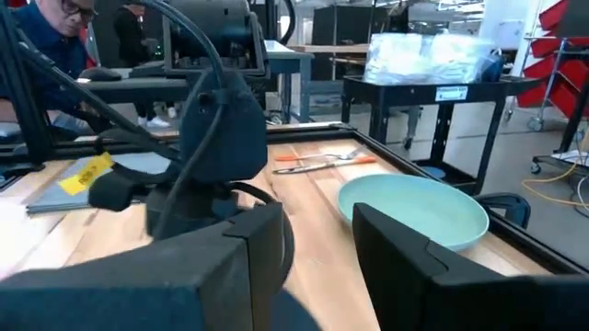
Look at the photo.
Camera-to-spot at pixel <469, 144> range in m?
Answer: 3.255 metres
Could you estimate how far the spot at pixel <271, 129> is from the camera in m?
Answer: 0.866 metres
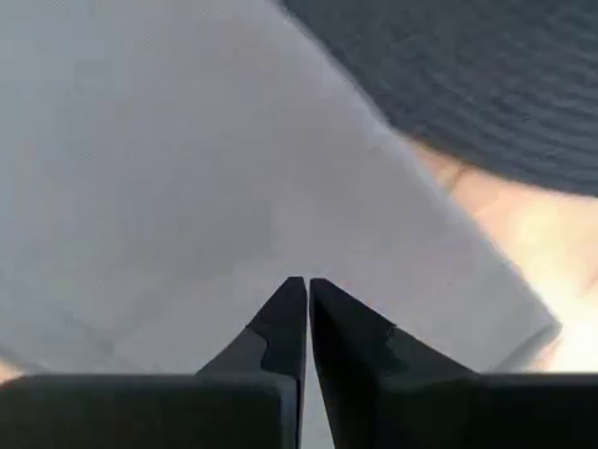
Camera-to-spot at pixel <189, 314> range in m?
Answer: 0.126 metres
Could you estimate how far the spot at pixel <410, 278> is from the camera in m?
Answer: 0.143 metres
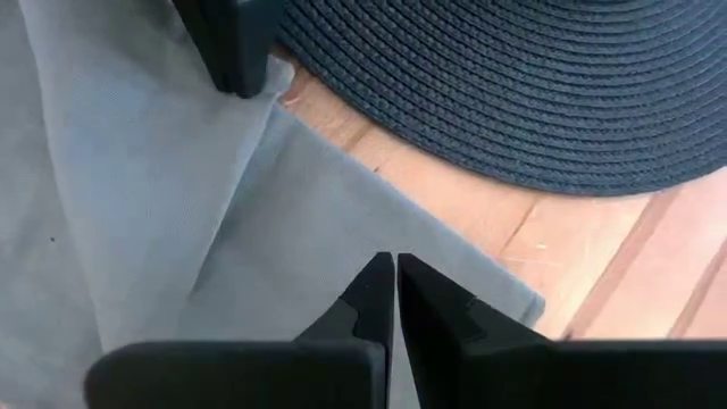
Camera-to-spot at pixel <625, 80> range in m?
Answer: 0.173 metres
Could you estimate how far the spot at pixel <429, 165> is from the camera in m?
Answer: 0.148 metres
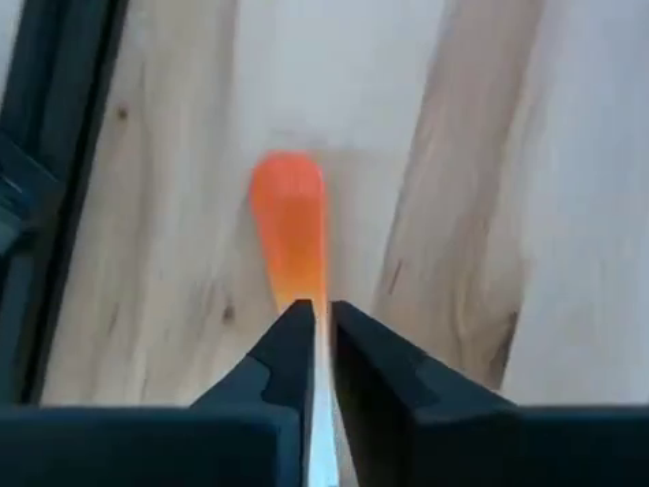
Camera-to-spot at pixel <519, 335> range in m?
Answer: 0.137 metres
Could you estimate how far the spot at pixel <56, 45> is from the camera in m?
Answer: 0.117 metres
